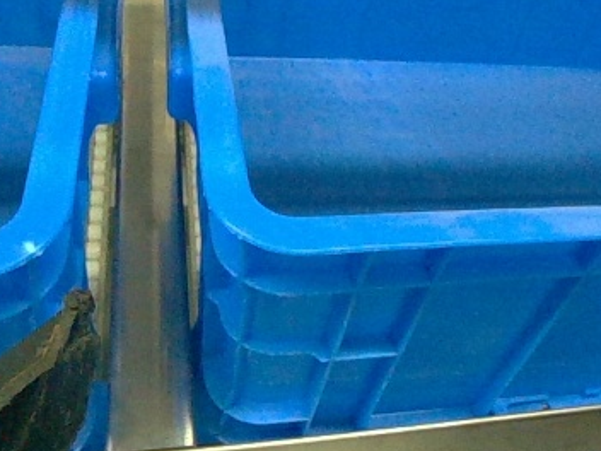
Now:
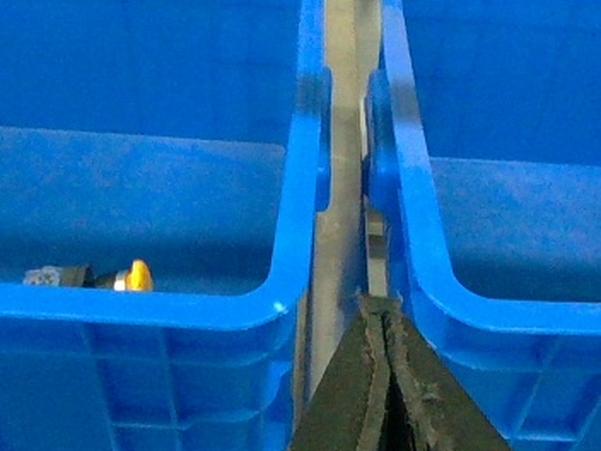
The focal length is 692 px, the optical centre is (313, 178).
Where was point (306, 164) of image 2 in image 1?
[75, 68]
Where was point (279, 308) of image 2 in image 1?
[30, 249]
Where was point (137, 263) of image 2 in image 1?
out of view
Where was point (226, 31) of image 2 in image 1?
out of view
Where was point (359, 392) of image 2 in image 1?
on the gripper
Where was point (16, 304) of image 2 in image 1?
out of view
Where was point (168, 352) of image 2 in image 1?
out of view
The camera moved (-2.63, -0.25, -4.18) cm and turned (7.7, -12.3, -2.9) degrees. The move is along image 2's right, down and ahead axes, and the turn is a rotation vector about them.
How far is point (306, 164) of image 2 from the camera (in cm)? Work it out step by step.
Match in image 1: (75, 68)
Lens distortion: small
Without the rotation = (75, 68) rotated by (-7.7, 12.3, 2.9) degrees = (237, 158)
Disparity in x = 237 - 306 = -69 px
Pixels from centre = 237 - 313 = -76 px
Depth = (focal length · move right - pixels from centre · move ahead) / disparity = (692 · (-2.63) - (-76) · (-4.18)) / (-69) = (-1819.96 - 317.68) / (-69) = -2137.64 / (-69) = 31.0 cm
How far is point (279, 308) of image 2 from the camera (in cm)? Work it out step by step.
Match in image 1: (30, 249)
Lens distortion: small
Without the rotation = (30, 249) rotated by (-7.7, 12.3, 2.9) degrees = (182, 327)
Disparity in x = 182 - 279 = -97 px
Pixels from centre = 182 - 313 = -131 px
Depth = (focal length · move right - pixels from centre · move ahead) / disparity = (692 · (-2.63) - (-131) · (-4.18)) / (-97) = (-1819.96 - 547.58) / (-97) = -2367.54 / (-97) = 24.4 cm
